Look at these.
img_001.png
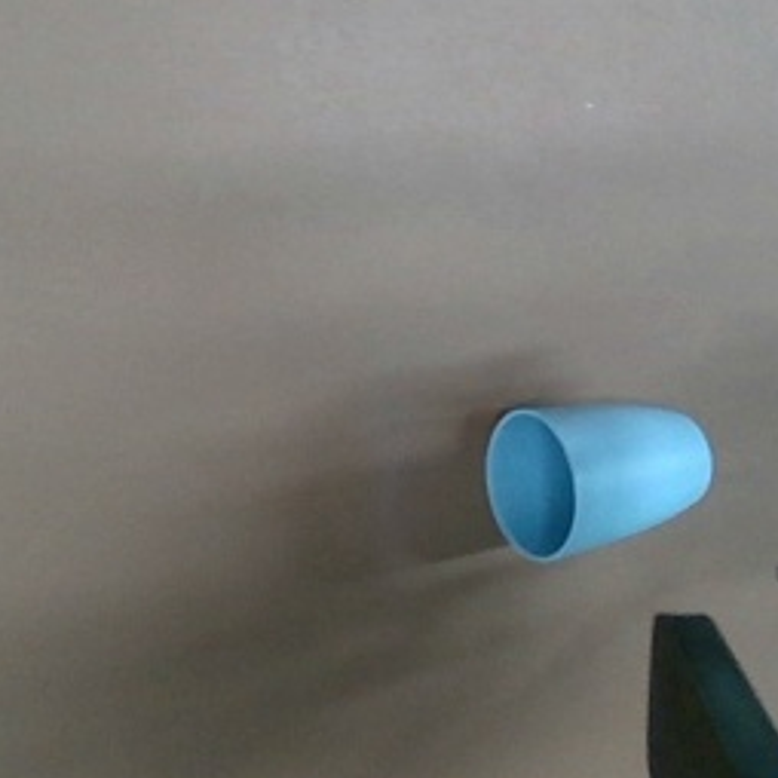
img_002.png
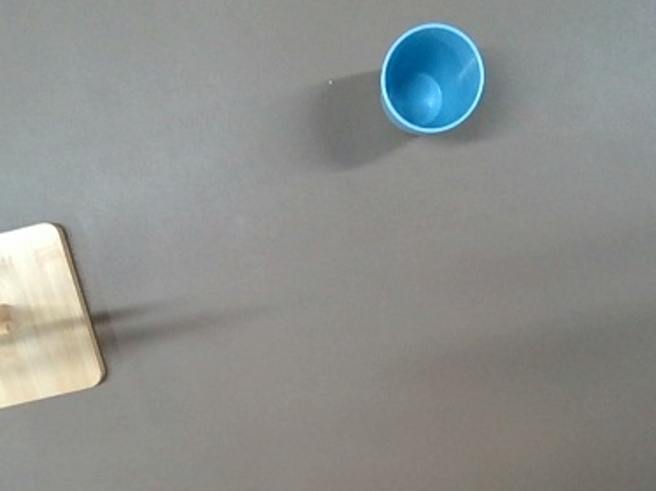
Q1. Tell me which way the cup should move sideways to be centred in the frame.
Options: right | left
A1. left

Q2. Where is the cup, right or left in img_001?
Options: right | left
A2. right

